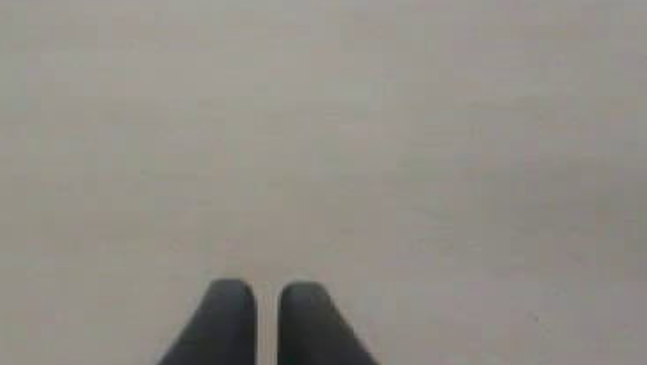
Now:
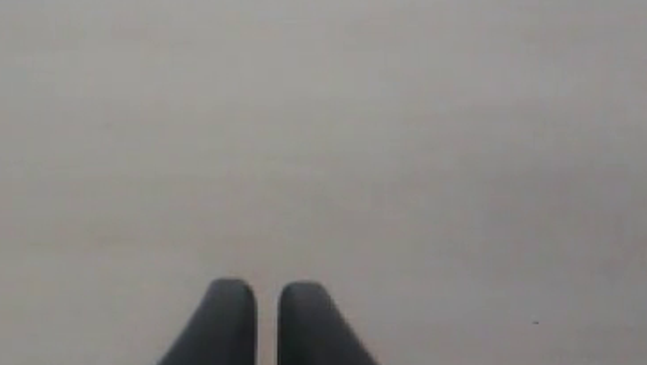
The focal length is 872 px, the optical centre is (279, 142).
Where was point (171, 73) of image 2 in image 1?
[172, 73]
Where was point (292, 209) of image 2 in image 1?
[292, 207]
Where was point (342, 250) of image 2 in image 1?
[342, 248]
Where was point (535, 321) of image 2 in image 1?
[535, 319]
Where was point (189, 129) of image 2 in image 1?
[190, 128]
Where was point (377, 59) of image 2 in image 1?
[378, 58]
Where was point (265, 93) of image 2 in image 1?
[266, 92]
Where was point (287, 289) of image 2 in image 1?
on the gripper
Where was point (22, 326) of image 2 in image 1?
[23, 325]
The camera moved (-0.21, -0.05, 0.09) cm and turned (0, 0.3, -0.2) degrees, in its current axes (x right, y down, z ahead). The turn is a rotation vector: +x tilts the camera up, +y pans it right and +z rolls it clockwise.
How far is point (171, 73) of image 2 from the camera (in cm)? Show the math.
Same point in image 1: (172, 73)
Lens distortion: small
Corrected for the turn = (172, 73) rotated by (0, -0.3, 0.2) degrees = (168, 73)
Parallax in x = 168 - 171 = -3 px, too small to triangulate
Depth by eye ≈ 56.1 cm
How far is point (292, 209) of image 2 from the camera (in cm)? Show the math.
Same point in image 1: (292, 207)
Lens distortion: small
Corrected for the turn = (292, 207) rotated by (0, -0.3, 0.2) degrees = (287, 207)
Parallax in x = 287 - 292 = -5 px, too small to triangulate
Depth by eye ≈ 43.8 cm
